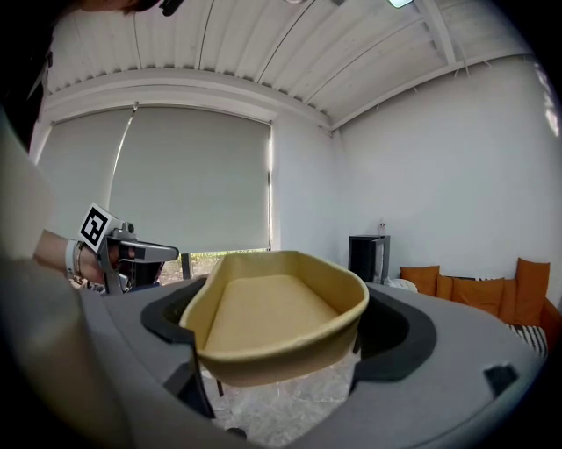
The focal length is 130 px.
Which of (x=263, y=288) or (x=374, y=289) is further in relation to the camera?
(x=263, y=288)

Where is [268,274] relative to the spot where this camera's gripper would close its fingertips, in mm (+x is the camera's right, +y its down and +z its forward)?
(-9, 15, 52)

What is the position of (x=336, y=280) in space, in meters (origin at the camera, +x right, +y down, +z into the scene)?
(0.047, 0.050, 0.102)

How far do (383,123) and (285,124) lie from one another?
128.3 centimetres

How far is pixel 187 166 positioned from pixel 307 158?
1401 mm

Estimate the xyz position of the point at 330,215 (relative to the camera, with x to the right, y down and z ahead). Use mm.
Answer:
(683, -78, 1774)

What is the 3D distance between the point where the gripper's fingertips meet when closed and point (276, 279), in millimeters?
49

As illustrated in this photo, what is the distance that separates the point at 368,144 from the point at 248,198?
1.736 m

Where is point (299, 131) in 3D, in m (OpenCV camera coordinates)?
(0.249, -1.195, 1.579)

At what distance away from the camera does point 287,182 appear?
1433 millimetres

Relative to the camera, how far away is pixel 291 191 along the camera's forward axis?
57.05 inches

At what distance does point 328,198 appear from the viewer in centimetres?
177.3

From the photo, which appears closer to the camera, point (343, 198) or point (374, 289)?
point (374, 289)

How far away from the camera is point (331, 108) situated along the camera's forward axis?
157.9cm

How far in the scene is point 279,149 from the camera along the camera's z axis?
4.608 ft

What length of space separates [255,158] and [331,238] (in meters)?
1.435

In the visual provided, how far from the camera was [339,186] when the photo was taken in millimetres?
1884

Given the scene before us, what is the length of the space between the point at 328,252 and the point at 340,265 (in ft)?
1.072

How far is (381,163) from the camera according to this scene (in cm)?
134.4

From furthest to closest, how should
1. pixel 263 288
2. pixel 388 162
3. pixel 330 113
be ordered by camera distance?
pixel 330 113, pixel 388 162, pixel 263 288

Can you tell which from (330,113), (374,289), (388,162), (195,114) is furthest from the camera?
(330,113)

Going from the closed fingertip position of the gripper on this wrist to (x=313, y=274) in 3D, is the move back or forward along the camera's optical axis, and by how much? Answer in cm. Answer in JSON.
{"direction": "forward", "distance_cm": 2.1}

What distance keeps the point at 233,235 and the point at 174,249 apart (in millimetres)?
1159

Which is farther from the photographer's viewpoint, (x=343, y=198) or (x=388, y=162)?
(x=343, y=198)

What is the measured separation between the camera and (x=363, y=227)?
158.7 cm

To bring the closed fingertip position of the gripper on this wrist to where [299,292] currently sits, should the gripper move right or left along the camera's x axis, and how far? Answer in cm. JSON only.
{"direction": "right", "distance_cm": 2.6}

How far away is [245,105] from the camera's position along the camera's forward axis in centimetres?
125.1
